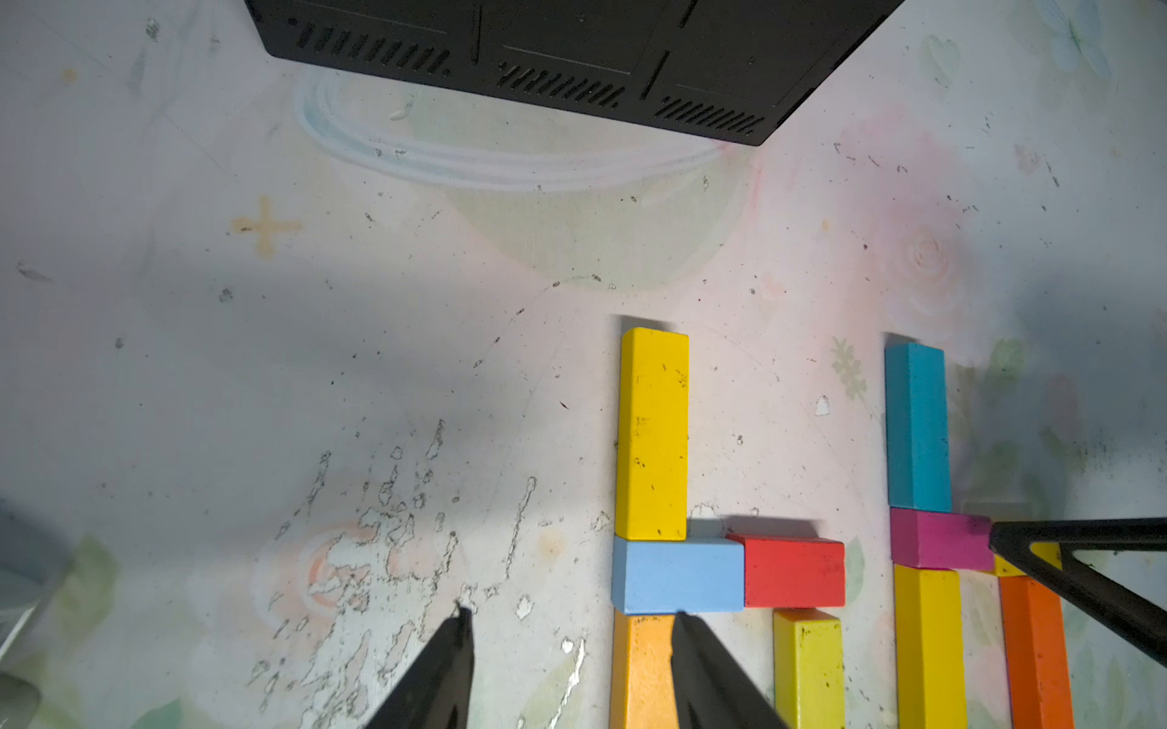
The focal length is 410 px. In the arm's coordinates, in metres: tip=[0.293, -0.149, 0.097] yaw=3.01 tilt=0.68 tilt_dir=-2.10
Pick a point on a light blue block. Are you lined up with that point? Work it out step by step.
Light blue block: pixel (687, 575)
Spot straight below the gripper: (513, 537)
Gap right in the image ≈ 0.076 m
Gap up in the image ≈ -0.016 m
Image right, in the arm's axes = (cos(yaw), sin(yaw)) = (cos(3.01), sin(3.01)) = (-0.991, 0.131)
Image up, in the arm's axes = (-sin(yaw), cos(yaw)) = (-0.131, -0.991)
Move = gap right · image right + gap up · image up = 0.076 · (-0.991, 0.131) + (-0.016) · (-0.131, -0.991) = (-0.073, 0.026) m
New position = tip + move = (0.293, -0.149) + (-0.073, 0.026) = (0.220, -0.123) m
Length of the move = √((-0.073)² + 0.026²) = 0.077 m
Lined up (within 0.02 m)? 0.077 ≥ 0.02, so no
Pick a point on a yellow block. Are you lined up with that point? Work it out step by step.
Yellow block: pixel (654, 353)
Spot straight below the gripper: (513, 537)
Gap right in the image ≈ 0.061 m
Gap up in the image ≈ 0.077 m
Image right, in the arm's axes = (cos(yaw), sin(yaw)) = (cos(3.01), sin(3.01)) = (-0.991, 0.131)
Image up, in the arm's axes = (-sin(yaw), cos(yaw)) = (-0.131, -0.991)
Move = gap right · image right + gap up · image up = 0.061 · (-0.991, 0.131) + 0.077 · (-0.131, -0.991) = (-0.071, -0.068) m
New position = tip + move = (0.293, -0.149) + (-0.071, -0.068) = (0.222, -0.217) m
Length of the move = √((-0.071)² + (-0.068)²) = 0.098 m
Lined up (within 0.02 m)? 0.098 ≥ 0.02, so no
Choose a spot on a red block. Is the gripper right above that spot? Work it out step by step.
Red block: pixel (796, 573)
Spot straight below the gripper: (513, 537)
Gap right in the image ≈ 0.136 m
Gap up in the image ≈ -0.020 m
Image right, in the arm's axes = (cos(yaw), sin(yaw)) = (cos(3.01), sin(3.01)) = (-0.991, 0.131)
Image up, in the arm's axes = (-sin(yaw), cos(yaw)) = (-0.131, -0.991)
Move = gap right · image right + gap up · image up = 0.136 · (-0.991, 0.131) + (-0.020) · (-0.131, -0.991) = (-0.132, 0.038) m
New position = tip + move = (0.293, -0.149) + (-0.132, 0.038) = (0.161, -0.111) m
Length of the move = √((-0.132)² + 0.038²) = 0.137 m
Lined up (within 0.02 m)? 0.137 ≥ 0.02, so no
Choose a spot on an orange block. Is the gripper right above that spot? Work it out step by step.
Orange block: pixel (1031, 605)
Spot straight below the gripper: (513, 537)
Gap right in the image ≈ 0.309 m
Gap up in the image ≈ -0.052 m
Image right, in the arm's axes = (cos(yaw), sin(yaw)) = (cos(3.01), sin(3.01)) = (-0.991, 0.131)
Image up, in the arm's axes = (-sin(yaw), cos(yaw)) = (-0.131, -0.991)
Move = gap right · image right + gap up · image up = 0.309 · (-0.991, 0.131) + (-0.052) · (-0.131, -0.991) = (-0.299, 0.092) m
New position = tip + move = (0.293, -0.149) + (-0.299, 0.092) = (-0.006, -0.057) m
Length of the move = √((-0.299)² + 0.092²) = 0.313 m
Lined up (within 0.02 m)? 0.313 ≥ 0.02, so no
